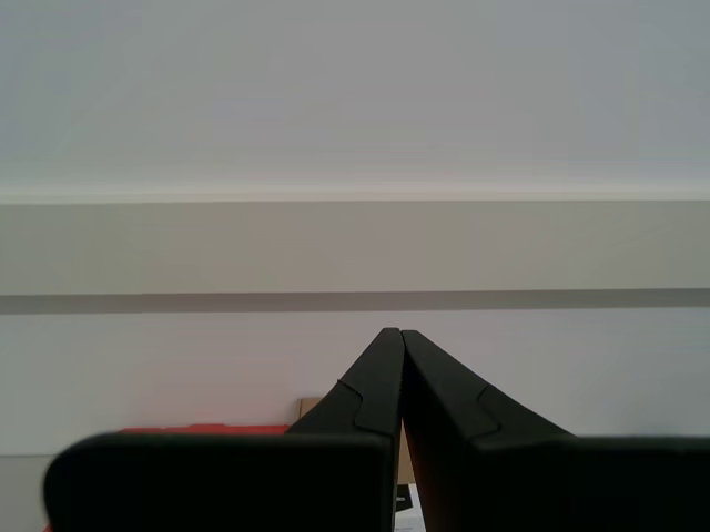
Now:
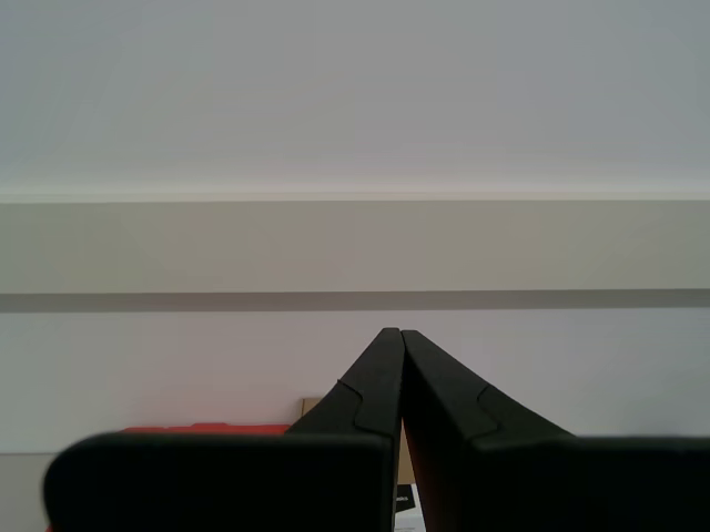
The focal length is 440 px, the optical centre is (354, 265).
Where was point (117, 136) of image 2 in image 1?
[108, 71]
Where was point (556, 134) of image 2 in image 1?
[607, 60]
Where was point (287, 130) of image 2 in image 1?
[298, 60]
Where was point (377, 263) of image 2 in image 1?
[400, 211]
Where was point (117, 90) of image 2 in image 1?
[104, 16]
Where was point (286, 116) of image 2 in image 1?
[297, 44]
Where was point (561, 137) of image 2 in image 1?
[613, 64]
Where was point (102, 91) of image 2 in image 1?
[88, 17]
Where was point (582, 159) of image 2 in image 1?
[636, 89]
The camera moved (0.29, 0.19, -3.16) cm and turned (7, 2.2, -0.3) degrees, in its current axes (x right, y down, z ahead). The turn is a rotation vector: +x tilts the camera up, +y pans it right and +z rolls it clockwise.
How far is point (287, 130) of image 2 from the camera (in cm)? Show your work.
Same point in image 1: (298, 60)
Lens distortion: small
Corrected for the turn = (298, 60) rotated by (-7, -2.2, 0.3) degrees = (285, 121)
Parallax in y = 121 - 130 = -9 px, too small to triangulate
Depth by eye ≈ 38.9 cm
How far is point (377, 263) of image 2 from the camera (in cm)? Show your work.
Same point in image 1: (400, 211)
Lens distortion: small
Corrected for the turn = (400, 211) rotated by (-7, -2.2, 0.3) degrees = (383, 265)
Parallax in x = 383 - 377 = 6 px, too small to triangulate
Depth by eye ≈ 40.2 cm
